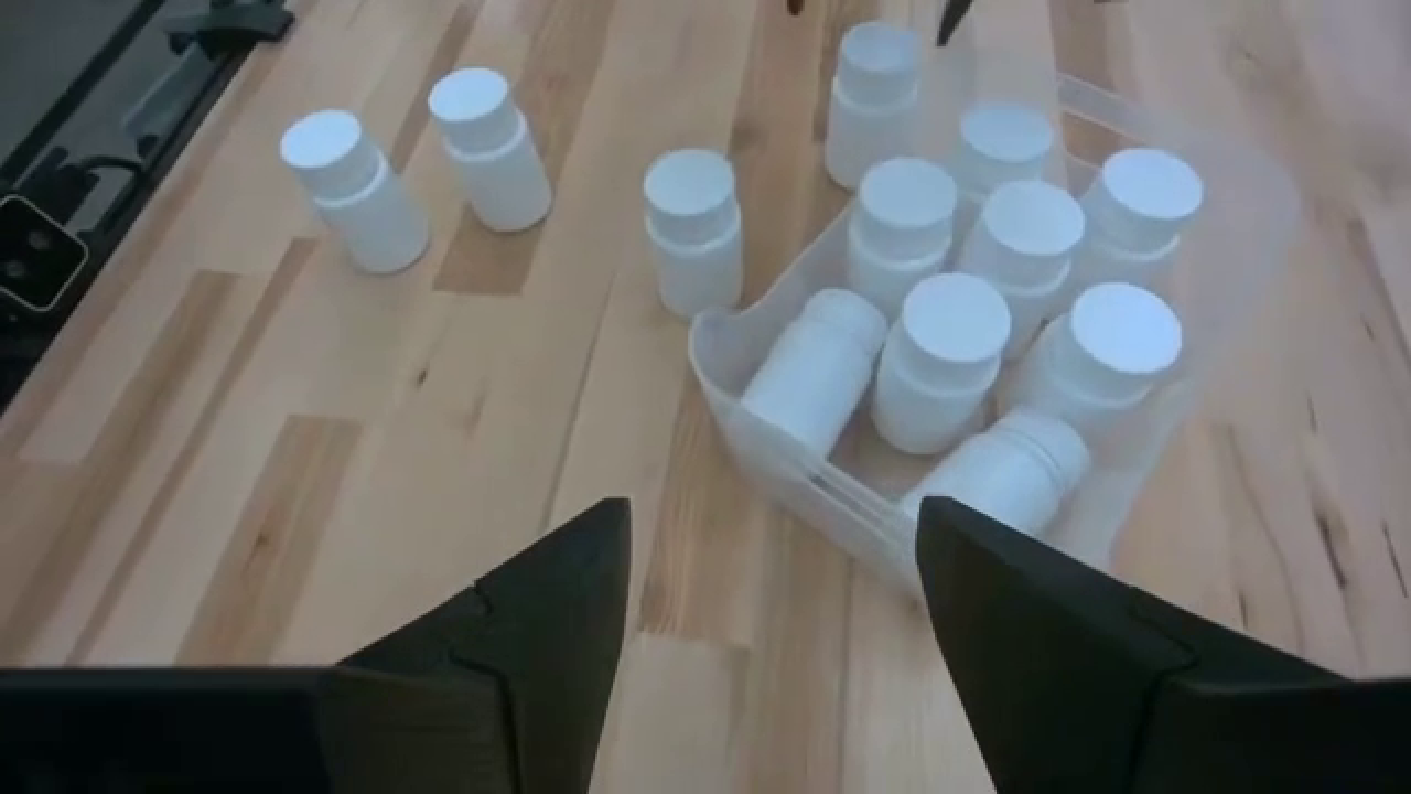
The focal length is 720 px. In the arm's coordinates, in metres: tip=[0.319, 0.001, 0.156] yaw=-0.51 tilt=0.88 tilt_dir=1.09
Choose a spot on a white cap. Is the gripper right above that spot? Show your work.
White cap: at (331, 153)
Going straight down, the gripper lands at: (758, 689)
Gap right in the picture ≈ -0.176 m
Gap up in the picture ≈ 0.204 m
Picture right, in the arm's axes = (cos(yaw), sin(yaw)) = (cos(-0.51), sin(-0.51)) = (0.873, -0.488)
Picture up, in the arm's axes = (-sin(yaw), cos(yaw)) = (0.488, 0.873)
Move = gap right × picture right + gap up × picture up = -0.176 × (0.873, -0.488) + 0.204 × (0.488, 0.873) = (-0.054, 0.264) m
Target = tip + move = (0.319, 0.001) + (-0.054, 0.264) = (0.265, 0.265) m
Distance to move = √((-0.054)² + 0.264²) = 0.269 m
Lined up (within 0.02 m)? 0.269 ≥ 0.02, so no
